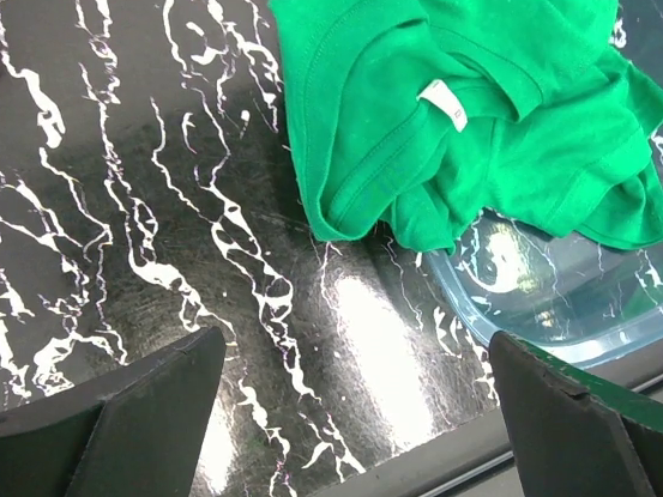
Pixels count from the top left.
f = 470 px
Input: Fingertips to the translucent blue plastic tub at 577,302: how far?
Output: approximately 26.4 centimetres
